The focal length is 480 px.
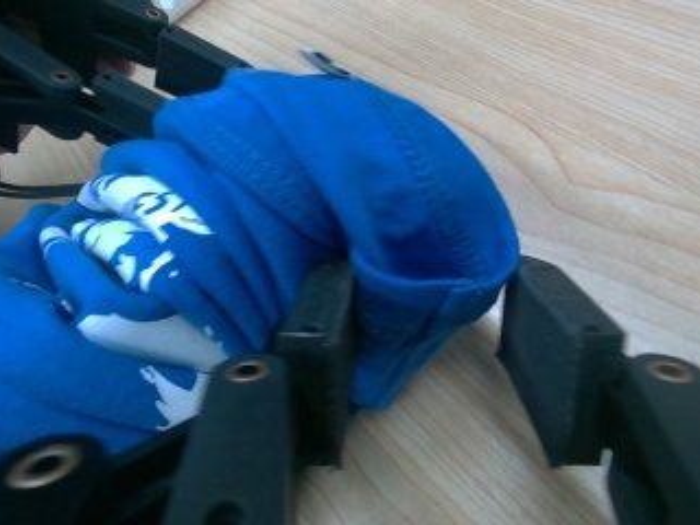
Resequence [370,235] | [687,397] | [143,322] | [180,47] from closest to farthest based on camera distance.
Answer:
[687,397] → [370,235] → [143,322] → [180,47]

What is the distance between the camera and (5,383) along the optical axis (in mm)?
102

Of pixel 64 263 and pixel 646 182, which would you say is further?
pixel 646 182

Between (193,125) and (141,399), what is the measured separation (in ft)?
0.20

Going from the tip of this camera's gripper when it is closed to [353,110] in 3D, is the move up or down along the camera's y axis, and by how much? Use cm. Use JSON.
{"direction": "up", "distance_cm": 4.0}

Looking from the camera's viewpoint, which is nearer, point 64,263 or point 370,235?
point 370,235

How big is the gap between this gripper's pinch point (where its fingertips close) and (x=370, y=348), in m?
0.02

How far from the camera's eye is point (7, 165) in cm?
32.8

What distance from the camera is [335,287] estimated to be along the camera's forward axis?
0.08 metres

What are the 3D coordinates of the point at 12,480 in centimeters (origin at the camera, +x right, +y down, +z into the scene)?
(-3.7, 2.4, 5.5)

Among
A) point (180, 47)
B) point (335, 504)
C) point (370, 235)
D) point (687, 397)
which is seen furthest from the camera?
point (180, 47)

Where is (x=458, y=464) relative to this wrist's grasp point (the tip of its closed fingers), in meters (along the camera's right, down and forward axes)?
(0.010, 0.044, 0.010)

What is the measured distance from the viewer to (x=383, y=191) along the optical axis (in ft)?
0.31

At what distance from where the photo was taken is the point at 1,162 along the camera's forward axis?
0.33 metres

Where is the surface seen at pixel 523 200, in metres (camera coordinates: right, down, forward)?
(0.058, -0.021, 0.155)

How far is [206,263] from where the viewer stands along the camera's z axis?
101 millimetres

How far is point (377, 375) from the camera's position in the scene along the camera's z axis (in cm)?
10.0

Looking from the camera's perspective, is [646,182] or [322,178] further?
[646,182]

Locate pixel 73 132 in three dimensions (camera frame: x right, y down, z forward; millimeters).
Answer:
(-93, -44, 167)

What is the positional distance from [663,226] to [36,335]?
0.16 metres

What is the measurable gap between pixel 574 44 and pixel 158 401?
191 mm

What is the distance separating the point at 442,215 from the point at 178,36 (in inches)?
5.34

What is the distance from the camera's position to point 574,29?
0.19 metres

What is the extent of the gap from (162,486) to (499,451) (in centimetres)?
8.6

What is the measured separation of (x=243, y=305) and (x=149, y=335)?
0.070 feet

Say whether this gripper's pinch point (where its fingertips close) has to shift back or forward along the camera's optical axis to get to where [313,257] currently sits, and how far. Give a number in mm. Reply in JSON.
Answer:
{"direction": "back", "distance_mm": 20}

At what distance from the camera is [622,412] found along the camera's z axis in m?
0.06
